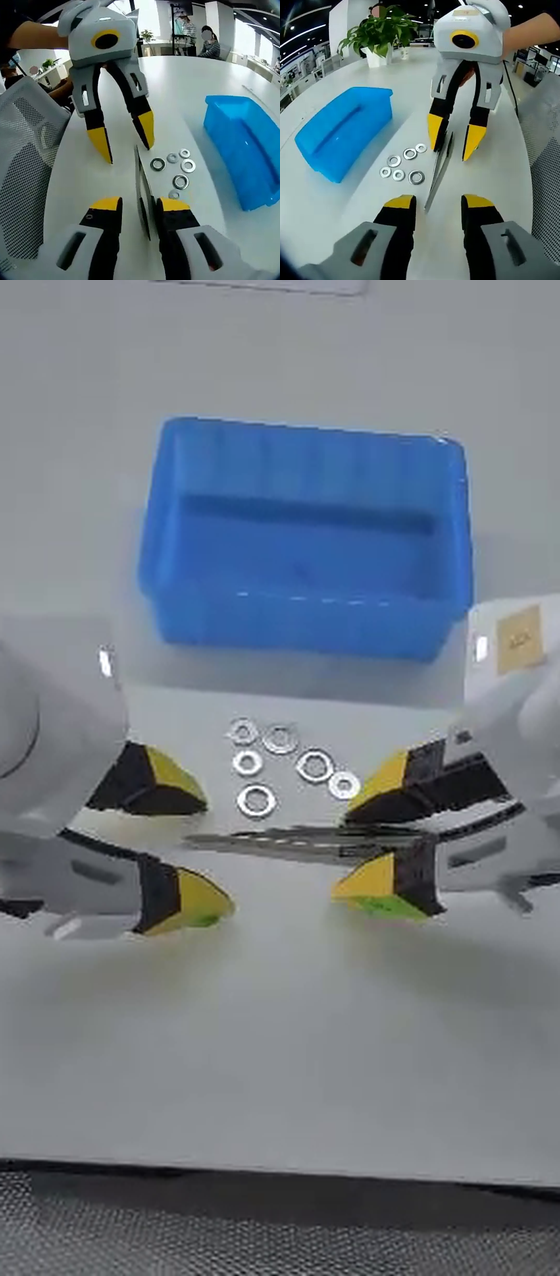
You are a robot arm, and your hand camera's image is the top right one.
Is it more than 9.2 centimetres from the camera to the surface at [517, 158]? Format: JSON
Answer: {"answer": true}
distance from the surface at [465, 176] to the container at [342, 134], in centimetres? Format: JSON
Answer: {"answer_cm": 15.8}
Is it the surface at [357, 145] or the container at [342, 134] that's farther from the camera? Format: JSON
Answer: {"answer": "surface at [357, 145]"}
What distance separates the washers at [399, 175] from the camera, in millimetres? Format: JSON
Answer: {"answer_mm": 146}
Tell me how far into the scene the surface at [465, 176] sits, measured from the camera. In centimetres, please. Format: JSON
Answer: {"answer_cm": 14.0}
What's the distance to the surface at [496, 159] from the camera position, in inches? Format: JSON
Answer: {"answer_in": 6.0}
